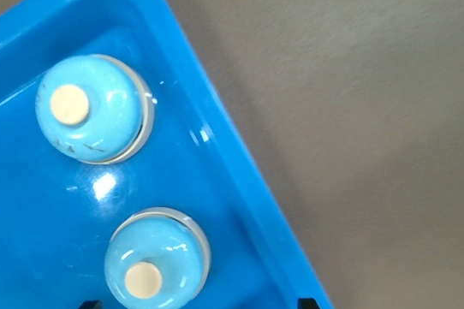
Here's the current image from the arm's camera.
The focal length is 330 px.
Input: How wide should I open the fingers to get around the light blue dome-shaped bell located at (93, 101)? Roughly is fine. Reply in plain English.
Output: Around 6 cm, I'd say.
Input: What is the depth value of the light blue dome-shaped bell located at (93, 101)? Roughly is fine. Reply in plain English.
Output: The light blue dome-shaped bell located at (93, 101) sits about 17 cm away.
